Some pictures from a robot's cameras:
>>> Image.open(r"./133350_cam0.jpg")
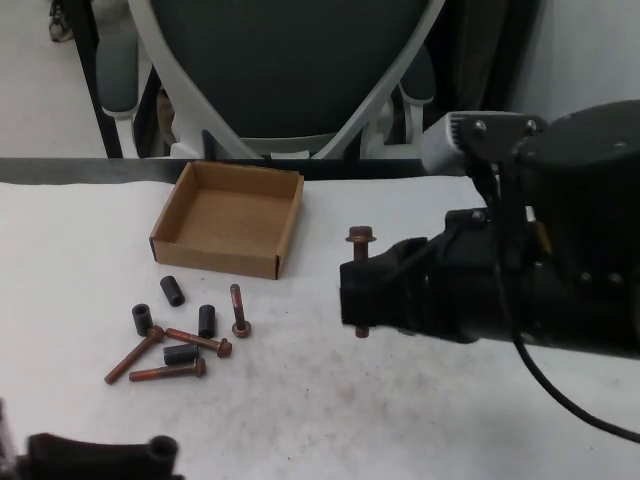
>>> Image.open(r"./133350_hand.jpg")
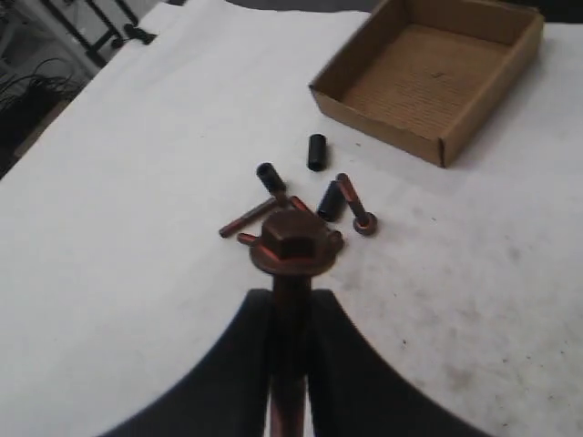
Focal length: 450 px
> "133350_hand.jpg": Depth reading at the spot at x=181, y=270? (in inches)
~16.7 inches
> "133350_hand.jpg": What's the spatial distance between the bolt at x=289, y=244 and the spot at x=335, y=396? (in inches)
~1.3 inches
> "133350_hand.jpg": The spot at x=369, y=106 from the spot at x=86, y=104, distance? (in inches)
~16.9 inches
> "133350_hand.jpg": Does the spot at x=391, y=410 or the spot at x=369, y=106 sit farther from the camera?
The spot at x=369, y=106
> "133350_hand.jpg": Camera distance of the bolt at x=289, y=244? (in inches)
~3.8 inches
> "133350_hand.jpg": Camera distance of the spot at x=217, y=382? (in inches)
~2.9 inches
